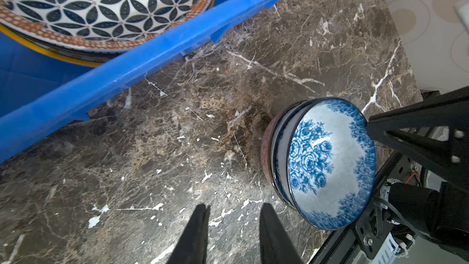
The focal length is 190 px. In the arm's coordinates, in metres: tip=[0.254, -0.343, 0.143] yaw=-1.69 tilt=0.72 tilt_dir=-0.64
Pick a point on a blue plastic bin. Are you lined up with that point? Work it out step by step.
Blue plastic bin: pixel (26, 93)
Spot straight below the gripper: (183, 172)
Error right in the picture ≈ -0.136 m
Error up in the picture ≈ 0.071 m
Picture right, in the arm's axes = (cos(yaw), sin(yaw)) = (cos(-1.69), sin(-1.69)) = (-0.119, -0.993)
Picture up, in the arm's axes = (-sin(yaw), cos(yaw)) = (0.993, -0.119)
Move = error right * picture right + error up * picture up = -0.136 * (-0.119, -0.993) + 0.071 * (0.993, -0.119) = (0.087, 0.127) m
Goal = tip + move = (0.254, -0.343) + (0.087, 0.127) = (0.341, -0.216) m
Distance to move = sqrt(0.087^2 + 0.127^2) = 0.154 m
Lined up (within 0.02 m)? 0.154 >= 0.02, so no
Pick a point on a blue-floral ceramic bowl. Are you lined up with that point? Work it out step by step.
Blue-floral ceramic bowl: pixel (325, 177)
Spot straight below the gripper: (183, 172)
Error right in the picture ≈ 0.154 m
Error up in the picture ≈ -0.008 m
Picture right, in the arm's axes = (cos(yaw), sin(yaw)) = (cos(-1.69), sin(-1.69)) = (-0.119, -0.993)
Picture up, in the arm's axes = (-sin(yaw), cos(yaw)) = (0.993, -0.119)
Move = error right * picture right + error up * picture up = 0.154 * (-0.119, -0.993) + (-0.008) * (0.993, -0.119) = (-0.026, -0.152) m
Goal = tip + move = (0.254, -0.343) + (-0.026, -0.152) = (0.228, -0.495) m
Distance to move = sqrt((-0.026)^2 + (-0.152)^2) = 0.154 m
Lined up (within 0.02 m)? 0.154 >= 0.02, so no
